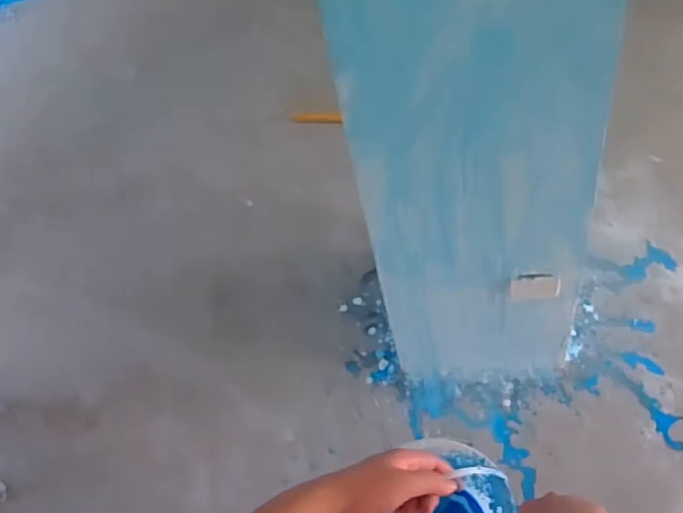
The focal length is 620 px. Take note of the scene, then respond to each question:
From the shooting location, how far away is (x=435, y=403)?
173.5 centimetres

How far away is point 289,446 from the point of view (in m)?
1.757

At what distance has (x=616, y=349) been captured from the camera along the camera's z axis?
67.42 inches

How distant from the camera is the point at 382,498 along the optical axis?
481mm

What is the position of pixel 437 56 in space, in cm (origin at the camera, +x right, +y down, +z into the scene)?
(14.8, -32.3, 95.0)

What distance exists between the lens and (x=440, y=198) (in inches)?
47.63

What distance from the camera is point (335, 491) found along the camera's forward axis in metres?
0.480

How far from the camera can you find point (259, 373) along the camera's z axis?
193.8 cm

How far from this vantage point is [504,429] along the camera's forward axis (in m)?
1.628

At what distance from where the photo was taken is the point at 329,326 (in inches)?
77.47
